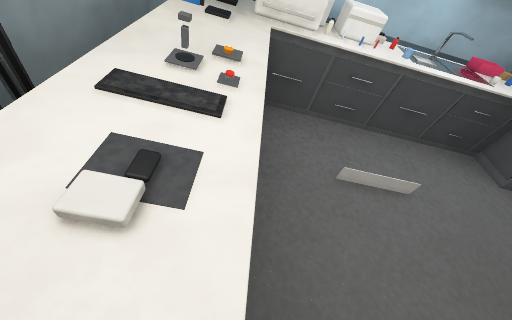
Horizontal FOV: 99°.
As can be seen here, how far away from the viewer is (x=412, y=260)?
6.005ft

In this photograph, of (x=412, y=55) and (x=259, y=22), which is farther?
(x=412, y=55)

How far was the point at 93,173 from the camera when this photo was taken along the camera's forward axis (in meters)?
0.651

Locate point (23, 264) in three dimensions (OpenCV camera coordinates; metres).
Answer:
(-0.542, 0.244, 0.514)

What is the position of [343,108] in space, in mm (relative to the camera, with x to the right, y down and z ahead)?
(1114, -656, 2807)

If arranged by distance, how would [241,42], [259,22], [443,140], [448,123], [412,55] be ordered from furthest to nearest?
[443,140], [448,123], [412,55], [259,22], [241,42]

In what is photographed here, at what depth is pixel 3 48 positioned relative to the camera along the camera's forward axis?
121.5cm

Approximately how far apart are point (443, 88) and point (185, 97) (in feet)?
9.632

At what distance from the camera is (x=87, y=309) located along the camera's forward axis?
48.9 cm

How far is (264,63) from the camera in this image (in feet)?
5.071

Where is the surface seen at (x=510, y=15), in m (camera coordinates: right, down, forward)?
(3.178, -1.805, 2.754)

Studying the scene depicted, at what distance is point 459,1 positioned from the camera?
8.831ft

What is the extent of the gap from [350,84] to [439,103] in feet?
3.719

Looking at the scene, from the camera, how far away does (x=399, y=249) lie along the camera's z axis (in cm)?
187.2

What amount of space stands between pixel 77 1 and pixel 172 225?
259.3 centimetres

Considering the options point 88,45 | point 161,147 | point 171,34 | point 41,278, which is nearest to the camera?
point 41,278

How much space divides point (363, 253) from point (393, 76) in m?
1.944

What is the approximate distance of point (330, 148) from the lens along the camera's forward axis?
257.6 centimetres

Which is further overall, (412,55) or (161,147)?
(412,55)

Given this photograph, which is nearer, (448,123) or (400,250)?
(400,250)

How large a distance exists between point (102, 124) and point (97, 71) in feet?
1.285

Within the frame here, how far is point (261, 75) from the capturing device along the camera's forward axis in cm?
141.6

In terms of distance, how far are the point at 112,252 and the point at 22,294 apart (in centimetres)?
17.3
